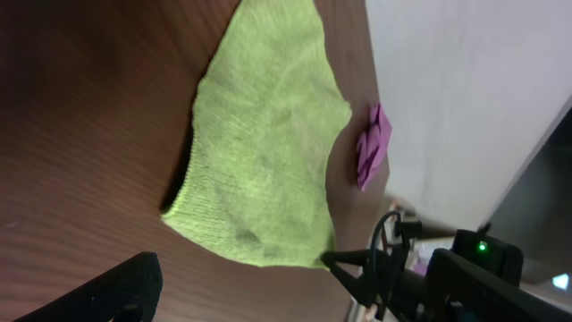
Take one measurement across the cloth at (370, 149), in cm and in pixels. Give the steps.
Real span ~ 19.8 cm
Edges: (361, 189), (382, 106)
Span in pixels = sqrt((382 - 361)**2 + (189 - 106)**2) = 86 px
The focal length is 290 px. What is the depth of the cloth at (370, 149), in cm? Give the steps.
Distance from the camera = focal length * real span / span in pixels = 290 * 19.8 / 86 = 66.8 cm
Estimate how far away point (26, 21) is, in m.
0.133
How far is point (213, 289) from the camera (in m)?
0.304
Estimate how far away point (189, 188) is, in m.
0.213
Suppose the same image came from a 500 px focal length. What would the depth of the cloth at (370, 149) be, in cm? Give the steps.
Distance from the camera = focal length * real span / span in pixels = 500 * 19.8 / 86 = 115.1 cm
